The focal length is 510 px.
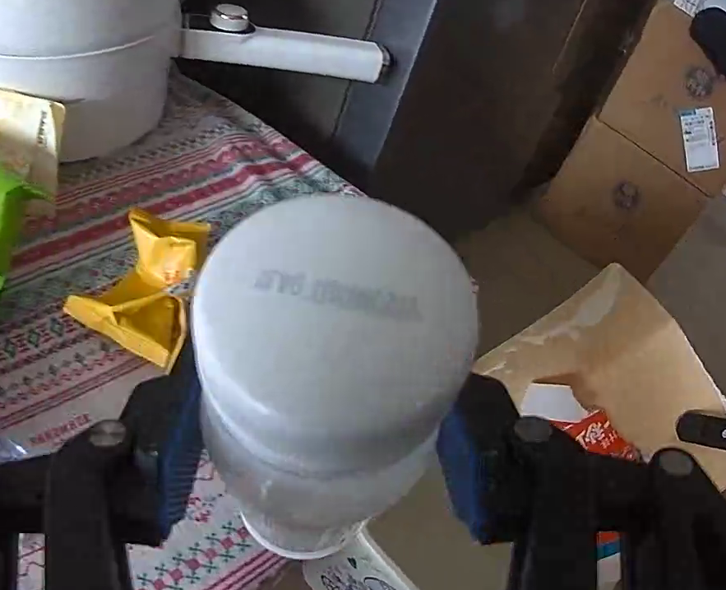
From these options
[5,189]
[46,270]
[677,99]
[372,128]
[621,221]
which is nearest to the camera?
[5,189]

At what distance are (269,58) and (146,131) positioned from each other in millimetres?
133

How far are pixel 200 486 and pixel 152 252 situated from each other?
150 millimetres

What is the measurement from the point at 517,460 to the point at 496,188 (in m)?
0.926

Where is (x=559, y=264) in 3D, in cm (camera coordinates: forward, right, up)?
(105.7, 43.3, 5.5)

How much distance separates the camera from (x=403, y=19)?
45.1 cm

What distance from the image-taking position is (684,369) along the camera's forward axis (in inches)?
9.99

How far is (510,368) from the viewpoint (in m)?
0.267

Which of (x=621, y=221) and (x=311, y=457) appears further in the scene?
(x=621, y=221)

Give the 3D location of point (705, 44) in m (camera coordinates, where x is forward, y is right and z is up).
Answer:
(0.706, 0.663, 0.427)

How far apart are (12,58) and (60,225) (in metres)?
0.133

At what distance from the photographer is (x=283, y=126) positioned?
0.646 metres

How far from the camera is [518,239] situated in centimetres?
106.8

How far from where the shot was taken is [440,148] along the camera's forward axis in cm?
64.6

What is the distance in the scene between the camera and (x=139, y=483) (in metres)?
0.074

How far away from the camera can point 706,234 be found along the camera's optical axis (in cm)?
149.9

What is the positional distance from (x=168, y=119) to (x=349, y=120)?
211mm

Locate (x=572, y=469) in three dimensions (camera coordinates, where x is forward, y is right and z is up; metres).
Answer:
(0.075, 0.034, -0.029)

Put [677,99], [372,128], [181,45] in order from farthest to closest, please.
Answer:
[677,99] → [372,128] → [181,45]

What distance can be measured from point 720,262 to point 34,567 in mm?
1841

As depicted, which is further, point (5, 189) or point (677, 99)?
point (677, 99)

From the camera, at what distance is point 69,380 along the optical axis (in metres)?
0.268
